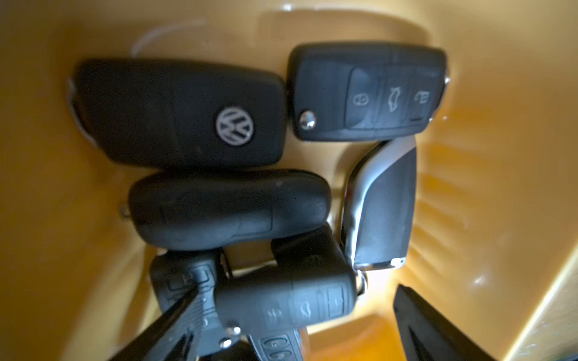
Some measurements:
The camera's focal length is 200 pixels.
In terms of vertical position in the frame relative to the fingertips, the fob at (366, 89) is further up.
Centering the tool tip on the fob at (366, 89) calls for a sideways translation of 2.5 centimeters to the right.
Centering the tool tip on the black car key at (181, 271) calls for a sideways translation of 5.1 centimeters to the left.
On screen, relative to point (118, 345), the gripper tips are higher.
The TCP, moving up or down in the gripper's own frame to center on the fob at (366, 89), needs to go 8.3 centimeters up.
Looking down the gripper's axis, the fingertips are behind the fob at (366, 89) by 1.7 centimeters.
